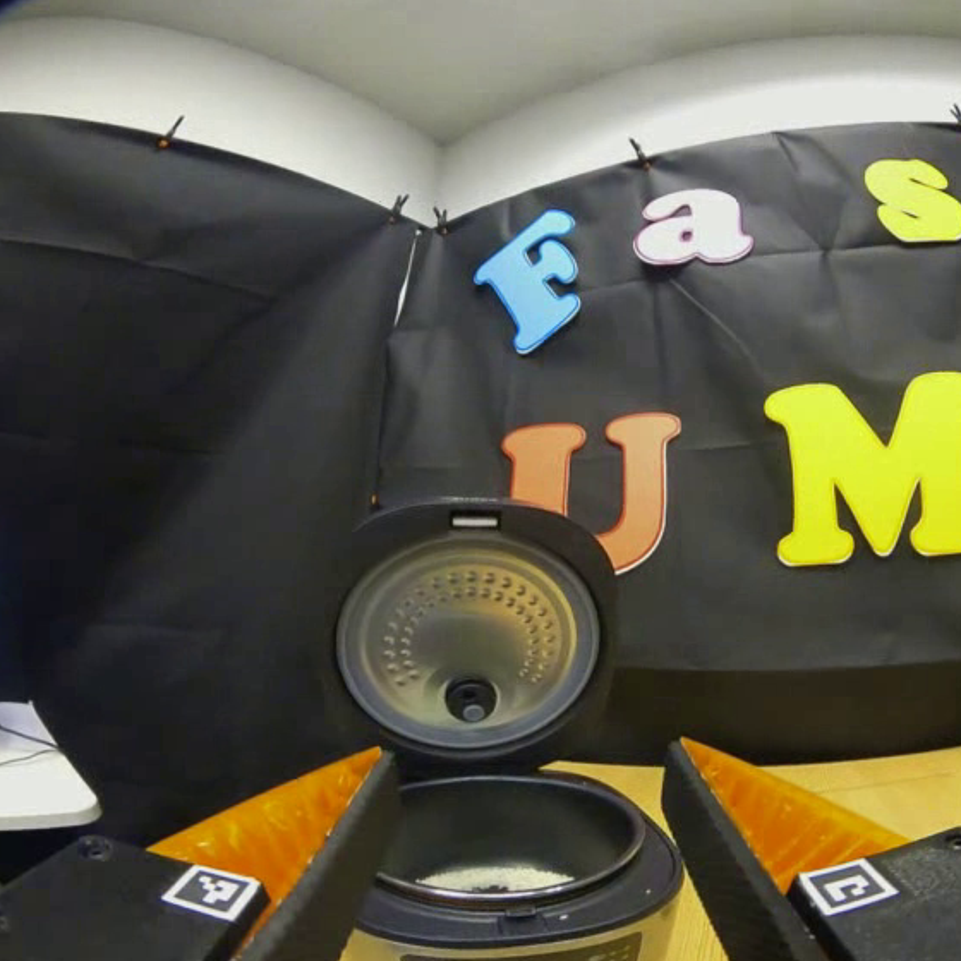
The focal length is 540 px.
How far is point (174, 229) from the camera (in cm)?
66.1
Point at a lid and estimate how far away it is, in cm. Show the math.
Location: (471, 635)
Endpoints: (333, 636), (610, 636)
Size in the image = 610 - 333 = 277 px
Actual size ~ 19.3 cm
Depth = focal length * actual size / size in the image = 540 * 19.3 / 277 = 37.6 cm
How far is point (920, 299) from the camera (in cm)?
58.3
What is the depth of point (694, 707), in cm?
71.2
